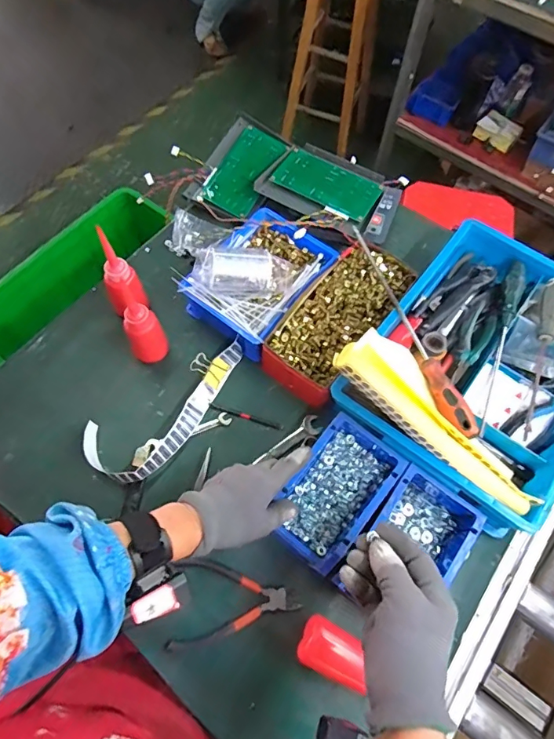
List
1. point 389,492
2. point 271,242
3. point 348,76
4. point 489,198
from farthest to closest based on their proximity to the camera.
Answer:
point 348,76 > point 489,198 > point 271,242 > point 389,492

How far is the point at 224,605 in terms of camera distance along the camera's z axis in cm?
51.3

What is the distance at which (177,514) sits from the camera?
43.1 centimetres

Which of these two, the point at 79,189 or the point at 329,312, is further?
the point at 79,189

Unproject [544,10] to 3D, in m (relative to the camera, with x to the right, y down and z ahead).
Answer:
(0.650, -0.870, 1.076)

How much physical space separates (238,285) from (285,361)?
0.401 feet

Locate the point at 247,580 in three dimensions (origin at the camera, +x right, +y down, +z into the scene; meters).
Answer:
(-0.035, 0.249, 0.523)

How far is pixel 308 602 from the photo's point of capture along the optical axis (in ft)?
1.708

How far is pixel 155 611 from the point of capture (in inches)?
15.64

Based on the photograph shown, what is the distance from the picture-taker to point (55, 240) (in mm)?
1178

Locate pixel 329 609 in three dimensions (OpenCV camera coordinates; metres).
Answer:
(0.061, 0.278, 0.513)

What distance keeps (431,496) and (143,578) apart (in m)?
0.344

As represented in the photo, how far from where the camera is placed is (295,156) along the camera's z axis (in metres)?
0.754

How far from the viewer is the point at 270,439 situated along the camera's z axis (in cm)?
60.2

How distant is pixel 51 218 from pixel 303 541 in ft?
5.625

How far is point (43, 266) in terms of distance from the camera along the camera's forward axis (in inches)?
46.54

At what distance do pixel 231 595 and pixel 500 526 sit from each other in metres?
0.336

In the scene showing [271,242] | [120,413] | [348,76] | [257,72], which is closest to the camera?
[120,413]

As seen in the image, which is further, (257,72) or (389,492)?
(257,72)

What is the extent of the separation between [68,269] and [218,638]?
3.614 feet

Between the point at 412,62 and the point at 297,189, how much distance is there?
970 millimetres

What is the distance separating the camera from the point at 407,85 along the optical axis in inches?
56.37

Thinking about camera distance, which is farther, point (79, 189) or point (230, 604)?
point (79, 189)
